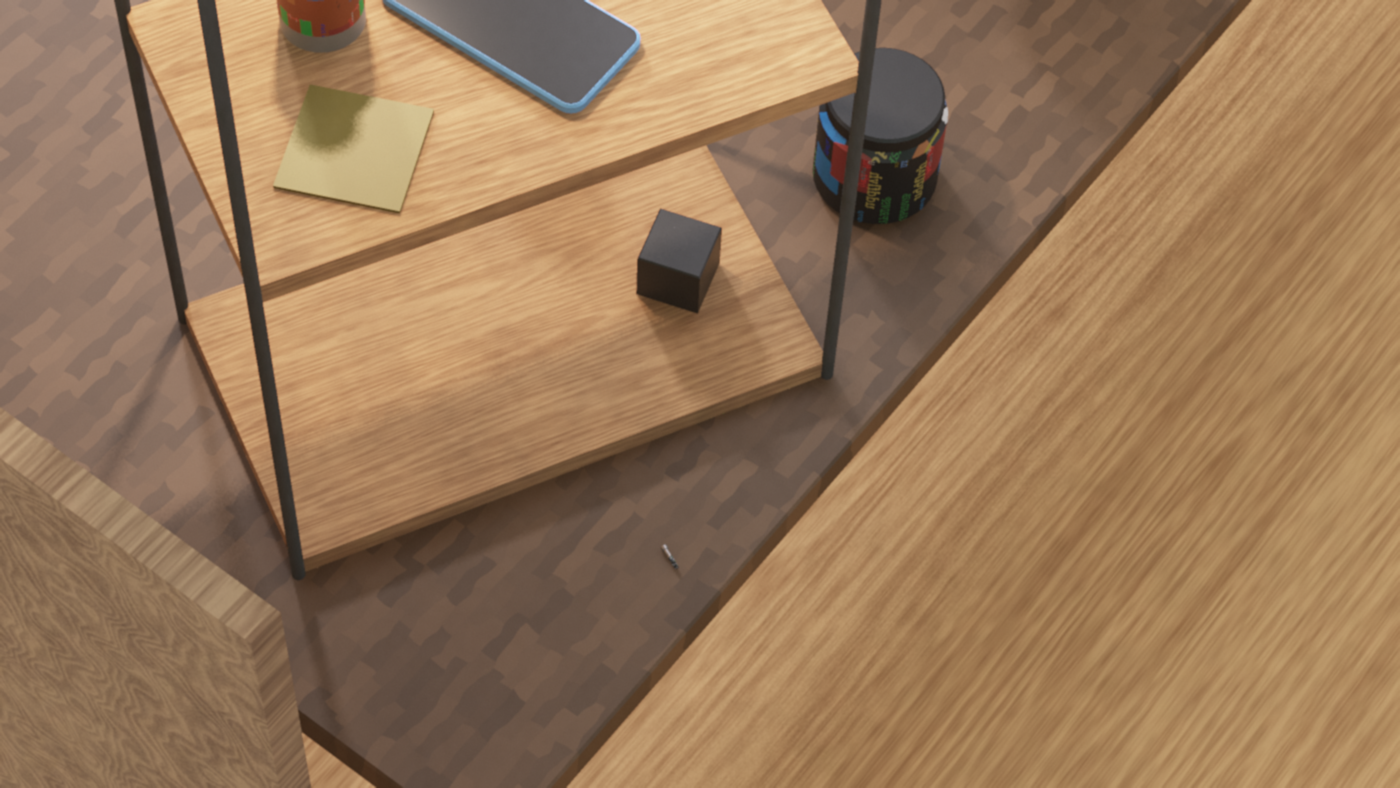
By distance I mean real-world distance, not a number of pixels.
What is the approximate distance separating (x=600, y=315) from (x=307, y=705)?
1.123 feet

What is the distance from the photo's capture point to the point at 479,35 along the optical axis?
1838 mm

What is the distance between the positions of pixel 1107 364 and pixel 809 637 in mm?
430

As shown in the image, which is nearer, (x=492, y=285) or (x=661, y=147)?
(x=661, y=147)

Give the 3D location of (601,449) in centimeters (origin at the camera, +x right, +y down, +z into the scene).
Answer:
(-6.6, 3.7, 207.6)

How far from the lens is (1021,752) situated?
9.358 feet

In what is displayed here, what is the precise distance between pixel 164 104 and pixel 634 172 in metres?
0.453

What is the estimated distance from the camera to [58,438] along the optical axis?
2082 mm

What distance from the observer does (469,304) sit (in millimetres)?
2129

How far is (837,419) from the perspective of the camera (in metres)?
2.110

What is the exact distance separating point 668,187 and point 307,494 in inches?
13.61

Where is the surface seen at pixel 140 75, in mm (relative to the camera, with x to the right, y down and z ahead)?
(-341, -194, 1899)

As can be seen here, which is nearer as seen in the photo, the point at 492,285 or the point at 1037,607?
the point at 492,285

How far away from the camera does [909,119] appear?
2122 mm

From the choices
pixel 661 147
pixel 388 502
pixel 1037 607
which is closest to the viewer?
pixel 661 147

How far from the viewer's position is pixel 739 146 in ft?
7.309

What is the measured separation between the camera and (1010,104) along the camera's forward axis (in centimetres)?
225.6
